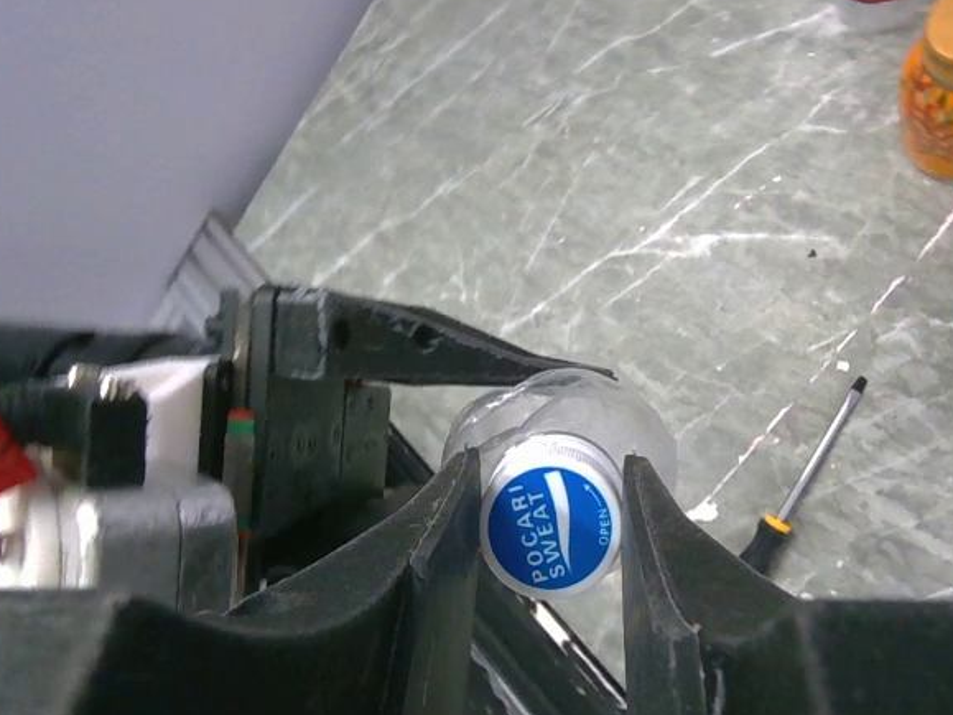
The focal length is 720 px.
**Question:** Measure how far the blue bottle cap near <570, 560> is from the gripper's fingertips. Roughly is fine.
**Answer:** roughly 6 centimeters

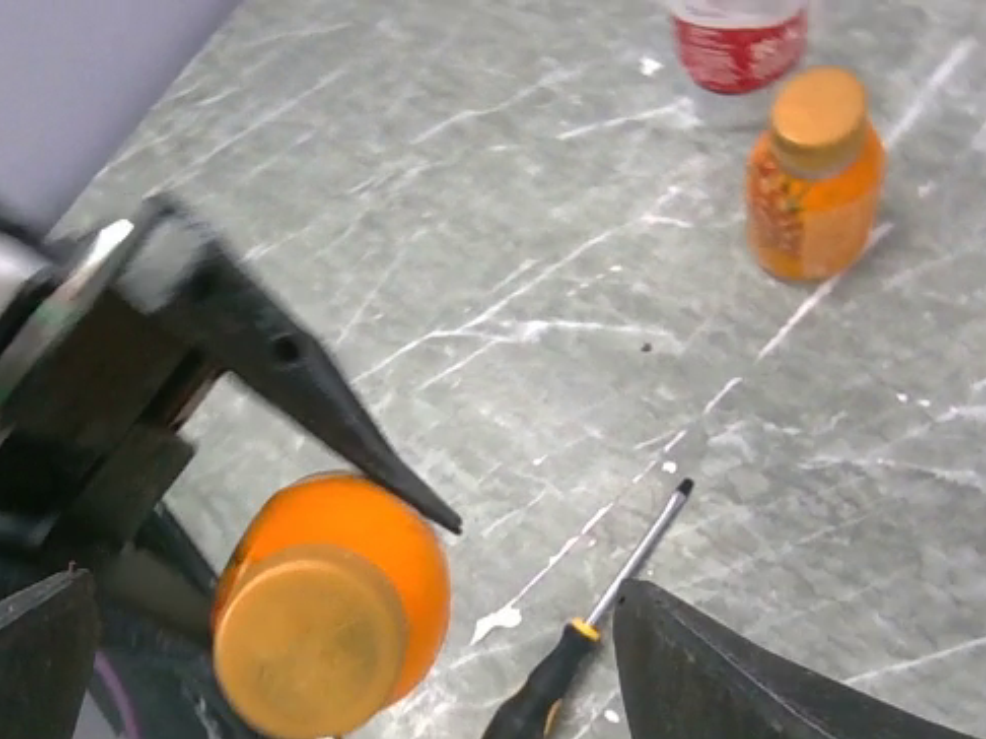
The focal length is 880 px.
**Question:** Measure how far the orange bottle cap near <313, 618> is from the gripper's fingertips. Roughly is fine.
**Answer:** roughly 3 centimeters

